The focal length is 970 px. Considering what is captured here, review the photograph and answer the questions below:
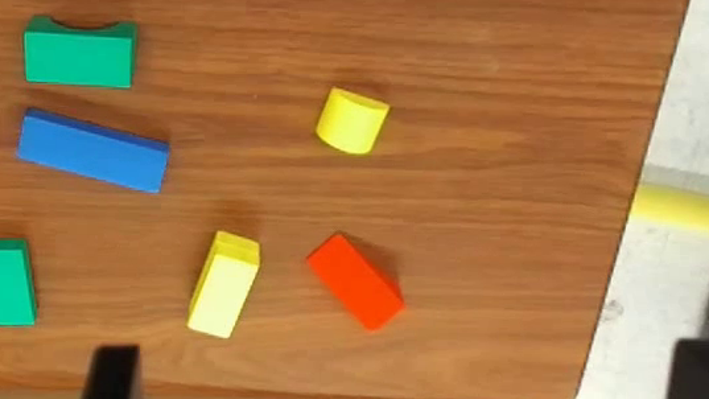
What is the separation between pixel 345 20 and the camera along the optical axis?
22.63 inches

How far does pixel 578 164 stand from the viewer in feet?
2.072

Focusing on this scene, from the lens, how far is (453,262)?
661 millimetres

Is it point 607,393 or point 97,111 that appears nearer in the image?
point 97,111

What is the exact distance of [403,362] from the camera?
2.298ft

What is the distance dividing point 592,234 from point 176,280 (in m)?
0.279

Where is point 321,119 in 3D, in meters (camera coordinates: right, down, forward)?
(-0.021, -0.049, 0.601)

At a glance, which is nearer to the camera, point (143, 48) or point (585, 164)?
point (143, 48)

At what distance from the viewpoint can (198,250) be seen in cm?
64.4

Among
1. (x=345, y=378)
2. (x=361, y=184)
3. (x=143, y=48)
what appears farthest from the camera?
(x=345, y=378)

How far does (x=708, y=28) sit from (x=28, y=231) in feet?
3.620

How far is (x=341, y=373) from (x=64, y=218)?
8.98 inches

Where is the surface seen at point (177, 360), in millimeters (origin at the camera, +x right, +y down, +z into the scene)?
(-129, 116, 688)

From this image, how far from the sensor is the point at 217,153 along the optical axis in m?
0.610

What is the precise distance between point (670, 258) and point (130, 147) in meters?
1.212

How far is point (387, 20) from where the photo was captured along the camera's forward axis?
0.577 meters

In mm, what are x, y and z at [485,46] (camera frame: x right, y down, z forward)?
(75, -89, 588)

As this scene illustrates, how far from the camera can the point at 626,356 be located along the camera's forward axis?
5.562ft

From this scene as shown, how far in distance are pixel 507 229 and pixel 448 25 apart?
0.147m

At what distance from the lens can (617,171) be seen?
635mm

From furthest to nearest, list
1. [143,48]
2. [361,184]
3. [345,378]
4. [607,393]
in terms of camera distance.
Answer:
[607,393] → [345,378] → [361,184] → [143,48]
